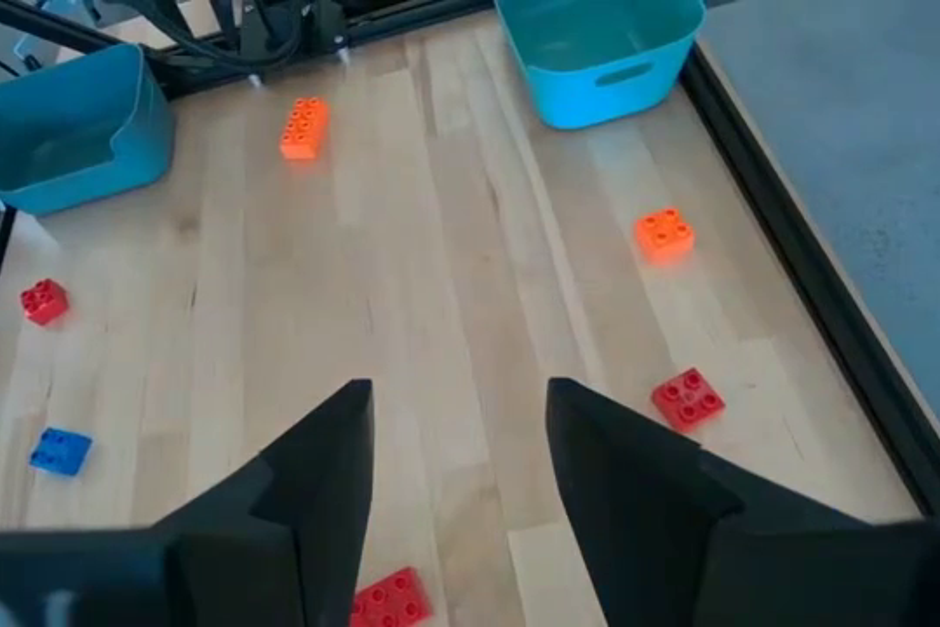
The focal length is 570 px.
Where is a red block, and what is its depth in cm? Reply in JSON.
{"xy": [686, 399], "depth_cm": 37.7}
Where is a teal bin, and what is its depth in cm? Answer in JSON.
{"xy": [68, 138], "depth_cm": 67.1}
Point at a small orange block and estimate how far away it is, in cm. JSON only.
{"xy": [300, 145], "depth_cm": 57.2}
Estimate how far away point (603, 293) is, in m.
0.446
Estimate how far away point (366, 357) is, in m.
0.464
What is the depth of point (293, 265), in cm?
52.4
